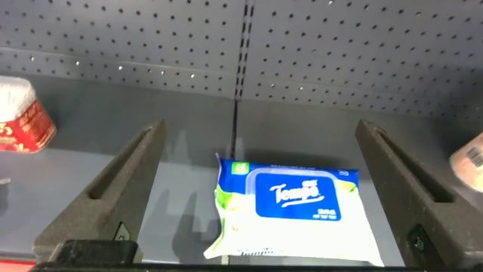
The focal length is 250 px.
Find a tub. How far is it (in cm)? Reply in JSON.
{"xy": [23, 113], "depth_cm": 30.2}
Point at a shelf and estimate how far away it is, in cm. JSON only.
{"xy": [91, 113], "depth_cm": 40.2}
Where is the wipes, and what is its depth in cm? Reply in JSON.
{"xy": [290, 204], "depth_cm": 28.0}
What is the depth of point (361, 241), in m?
0.270
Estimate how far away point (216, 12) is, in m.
0.357
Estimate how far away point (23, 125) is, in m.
0.307
